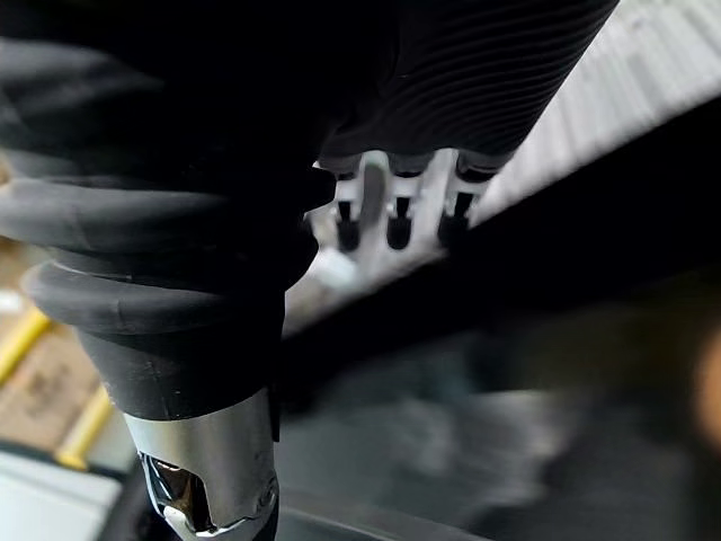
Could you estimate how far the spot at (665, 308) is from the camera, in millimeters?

approximately 87 millimeters

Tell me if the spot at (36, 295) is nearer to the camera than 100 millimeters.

yes

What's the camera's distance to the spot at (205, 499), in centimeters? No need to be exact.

approximately 10 centimeters

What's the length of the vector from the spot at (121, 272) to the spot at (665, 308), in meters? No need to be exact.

approximately 0.13 meters

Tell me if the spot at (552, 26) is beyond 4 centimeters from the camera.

yes

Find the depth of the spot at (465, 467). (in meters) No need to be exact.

approximately 0.11 meters

